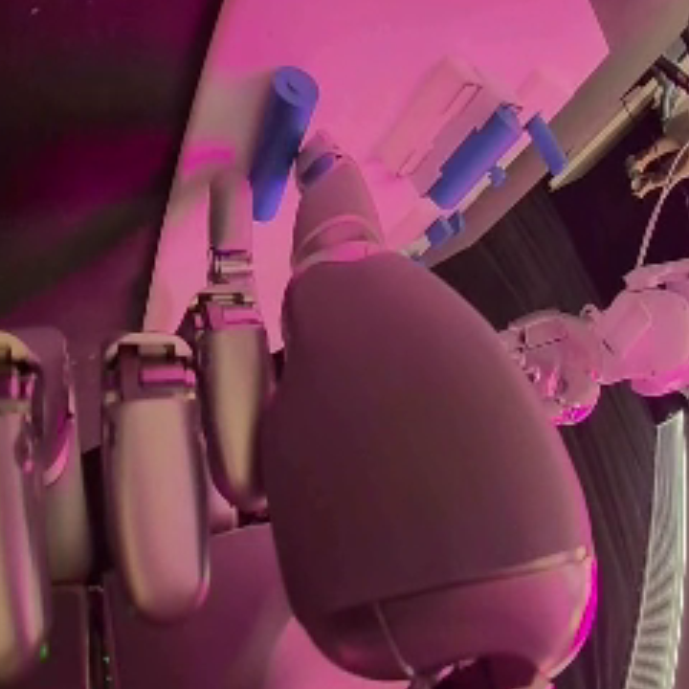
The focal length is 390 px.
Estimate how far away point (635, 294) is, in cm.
30.4
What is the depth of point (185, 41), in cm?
8.6
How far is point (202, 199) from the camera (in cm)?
13.8
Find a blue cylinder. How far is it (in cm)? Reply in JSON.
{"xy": [294, 96], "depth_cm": 10.8}
